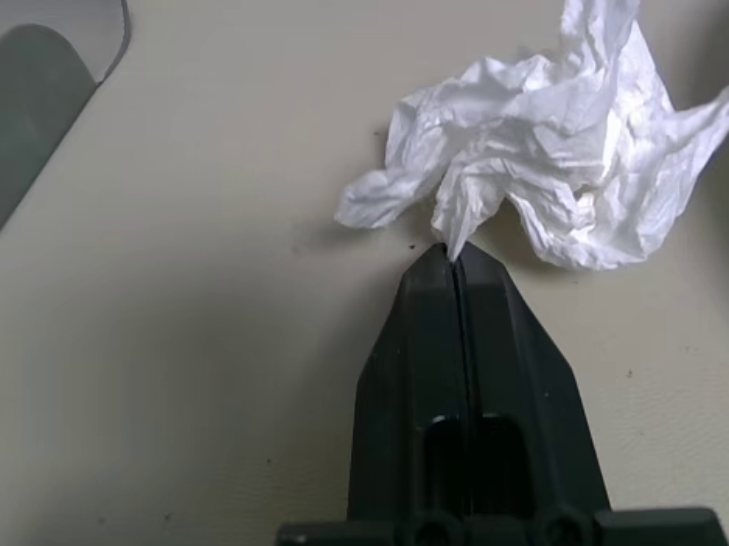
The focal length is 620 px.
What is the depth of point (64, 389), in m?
0.118
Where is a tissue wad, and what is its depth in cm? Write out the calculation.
Pixel: (566, 165)
Edge pixels: (474, 62), (633, 263)
Apparent size = √((633 − 474)² + (263 − 62)²) = 256 px
Real size ≈ 4.9 cm
Distance from the camera = focal length × real size / apparent size = 620 × 4.9 / 256 = 11.9 cm
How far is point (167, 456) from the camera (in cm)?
11.0
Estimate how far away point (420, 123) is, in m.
0.123
